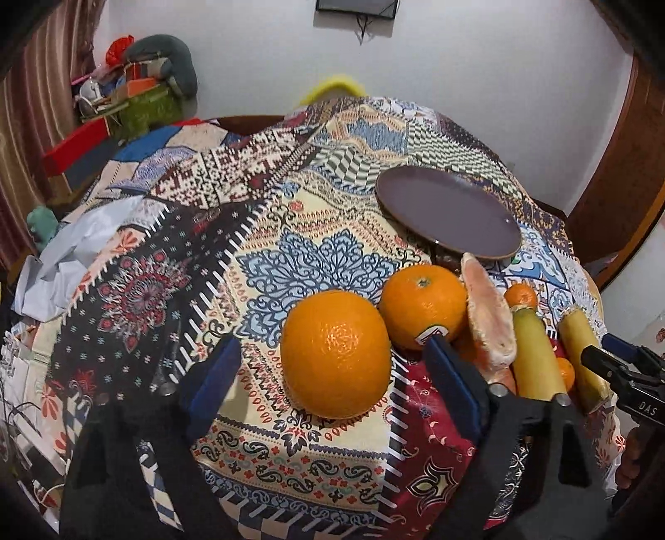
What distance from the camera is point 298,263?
193 millimetres

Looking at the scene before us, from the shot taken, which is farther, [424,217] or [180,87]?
[180,87]

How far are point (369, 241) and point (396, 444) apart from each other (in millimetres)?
165

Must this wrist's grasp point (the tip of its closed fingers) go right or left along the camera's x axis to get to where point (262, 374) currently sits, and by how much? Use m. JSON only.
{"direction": "left", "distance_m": 0.041}

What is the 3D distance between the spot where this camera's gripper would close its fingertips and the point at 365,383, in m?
0.04

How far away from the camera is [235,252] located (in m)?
0.18

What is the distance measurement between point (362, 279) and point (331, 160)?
6.97 inches

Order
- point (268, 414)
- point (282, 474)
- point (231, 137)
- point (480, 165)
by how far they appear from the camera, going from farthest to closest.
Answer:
point (231, 137), point (480, 165), point (268, 414), point (282, 474)

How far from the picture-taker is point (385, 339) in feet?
0.37

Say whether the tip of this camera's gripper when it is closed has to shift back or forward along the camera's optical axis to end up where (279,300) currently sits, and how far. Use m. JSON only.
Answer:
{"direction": "forward", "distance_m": 0.037}

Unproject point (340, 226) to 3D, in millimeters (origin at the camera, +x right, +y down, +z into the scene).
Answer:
(7, -39, 239)

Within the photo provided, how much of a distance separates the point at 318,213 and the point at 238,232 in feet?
0.28

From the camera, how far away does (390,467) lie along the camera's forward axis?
103 millimetres

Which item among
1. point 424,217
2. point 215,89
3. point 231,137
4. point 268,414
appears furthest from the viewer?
point 215,89

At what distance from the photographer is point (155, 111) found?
94.3 centimetres

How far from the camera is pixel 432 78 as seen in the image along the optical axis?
1060mm

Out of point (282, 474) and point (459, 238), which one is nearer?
point (282, 474)

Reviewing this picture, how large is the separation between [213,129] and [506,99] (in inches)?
63.62

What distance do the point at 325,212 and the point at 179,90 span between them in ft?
5.03

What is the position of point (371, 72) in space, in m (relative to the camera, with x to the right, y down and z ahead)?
(0.207, -1.064, 1.083)

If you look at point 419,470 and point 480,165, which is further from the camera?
point 480,165

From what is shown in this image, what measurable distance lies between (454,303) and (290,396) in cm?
11.2

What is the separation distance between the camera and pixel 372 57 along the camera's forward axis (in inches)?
39.75

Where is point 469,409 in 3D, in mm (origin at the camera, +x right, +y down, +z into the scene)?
(42, 44, 62)

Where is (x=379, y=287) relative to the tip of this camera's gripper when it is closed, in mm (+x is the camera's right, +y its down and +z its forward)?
(37, -19, 71)

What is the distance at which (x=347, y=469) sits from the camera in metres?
0.10

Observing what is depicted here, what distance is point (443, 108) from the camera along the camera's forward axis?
47.10 inches
